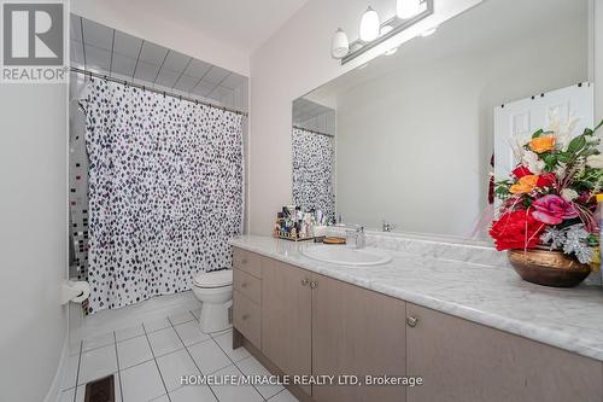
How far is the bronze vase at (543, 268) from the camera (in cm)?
71.0
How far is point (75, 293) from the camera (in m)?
1.54
